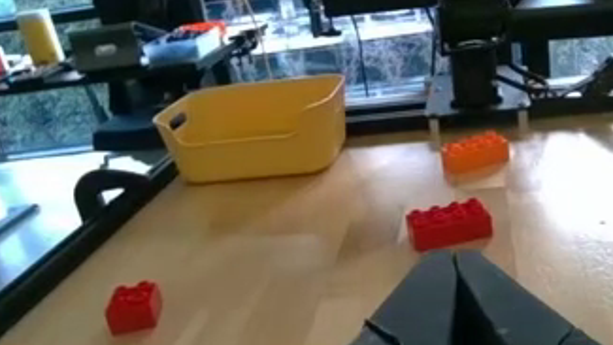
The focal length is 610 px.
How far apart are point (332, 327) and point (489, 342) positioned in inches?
13.93

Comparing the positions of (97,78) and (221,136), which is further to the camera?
(97,78)

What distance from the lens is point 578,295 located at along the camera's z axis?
1.268 feet

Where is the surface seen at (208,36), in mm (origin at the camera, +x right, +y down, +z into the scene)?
(-345, -493, 2289)

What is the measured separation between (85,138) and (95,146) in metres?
1.064

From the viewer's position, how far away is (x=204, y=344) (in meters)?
0.433

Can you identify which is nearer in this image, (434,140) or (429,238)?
(429,238)

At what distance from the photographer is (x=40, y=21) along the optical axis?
8.179 feet

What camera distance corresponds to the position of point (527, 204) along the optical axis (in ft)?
1.713

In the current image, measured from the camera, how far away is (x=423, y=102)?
2.633ft

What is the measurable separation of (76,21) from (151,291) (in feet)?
11.821

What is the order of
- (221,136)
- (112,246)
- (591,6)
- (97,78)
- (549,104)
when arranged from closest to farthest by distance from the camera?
(112,246) → (549,104) → (221,136) → (591,6) → (97,78)

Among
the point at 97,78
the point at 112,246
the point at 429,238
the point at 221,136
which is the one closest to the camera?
the point at 429,238

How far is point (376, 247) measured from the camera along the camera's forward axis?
506 millimetres

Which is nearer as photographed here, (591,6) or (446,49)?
(446,49)

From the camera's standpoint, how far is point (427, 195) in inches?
22.87

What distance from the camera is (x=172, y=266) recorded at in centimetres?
55.0

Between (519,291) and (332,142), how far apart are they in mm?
602

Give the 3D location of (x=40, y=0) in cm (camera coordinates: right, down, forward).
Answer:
(-149.9, -98.3, 373.2)

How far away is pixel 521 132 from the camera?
68.3 centimetres

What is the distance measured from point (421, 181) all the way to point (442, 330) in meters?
0.550

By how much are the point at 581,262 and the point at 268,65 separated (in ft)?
8.944

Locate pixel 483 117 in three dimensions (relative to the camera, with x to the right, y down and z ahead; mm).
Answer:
(215, -66, 718)
